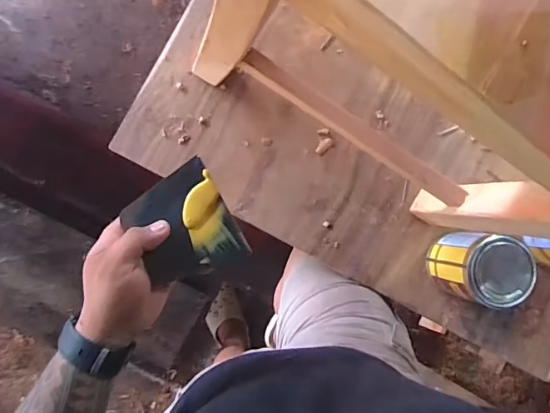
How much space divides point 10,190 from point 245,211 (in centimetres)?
71.2

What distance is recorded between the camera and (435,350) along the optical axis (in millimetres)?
1566

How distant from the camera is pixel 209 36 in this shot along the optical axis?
536 millimetres

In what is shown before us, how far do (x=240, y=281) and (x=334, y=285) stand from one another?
70.5cm

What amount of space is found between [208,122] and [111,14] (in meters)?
0.86

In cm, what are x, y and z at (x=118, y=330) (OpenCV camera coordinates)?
(-14.5, 11.5, 43.1)

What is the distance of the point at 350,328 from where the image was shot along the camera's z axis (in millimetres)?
694

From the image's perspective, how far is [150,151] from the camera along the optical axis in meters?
0.71

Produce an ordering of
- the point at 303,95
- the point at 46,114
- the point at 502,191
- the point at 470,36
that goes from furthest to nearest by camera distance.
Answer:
the point at 46,114
the point at 303,95
the point at 502,191
the point at 470,36

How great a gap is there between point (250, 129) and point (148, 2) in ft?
2.88

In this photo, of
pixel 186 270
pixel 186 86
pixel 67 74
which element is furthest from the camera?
pixel 67 74

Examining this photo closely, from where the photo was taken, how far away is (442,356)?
1561mm

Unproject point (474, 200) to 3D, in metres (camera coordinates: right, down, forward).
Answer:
(0.252, -0.008, 0.585)

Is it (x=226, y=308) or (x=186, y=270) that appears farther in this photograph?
(x=226, y=308)

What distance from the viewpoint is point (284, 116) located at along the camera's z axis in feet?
2.42

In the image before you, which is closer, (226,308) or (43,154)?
(43,154)

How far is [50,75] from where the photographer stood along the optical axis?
52.02 inches

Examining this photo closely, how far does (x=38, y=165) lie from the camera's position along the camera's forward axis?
3.639 ft

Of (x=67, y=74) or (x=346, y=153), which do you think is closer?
(x=346, y=153)

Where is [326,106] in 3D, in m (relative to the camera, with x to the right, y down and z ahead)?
(0.068, -0.131, 0.612)

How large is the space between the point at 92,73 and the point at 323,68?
3.027ft

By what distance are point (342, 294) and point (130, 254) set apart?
0.41 metres

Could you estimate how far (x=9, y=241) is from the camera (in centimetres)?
117.6
